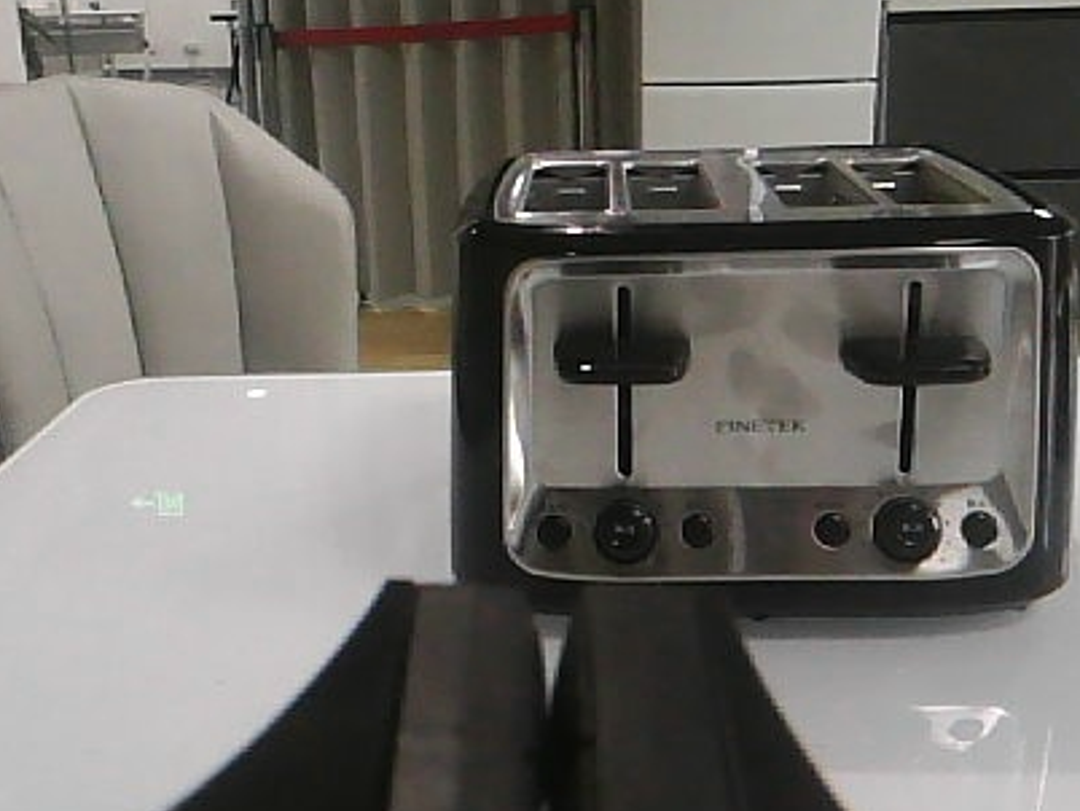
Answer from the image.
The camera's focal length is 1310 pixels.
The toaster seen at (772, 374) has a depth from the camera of 53.5 centimeters.
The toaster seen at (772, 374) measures 25.0 centimeters across.
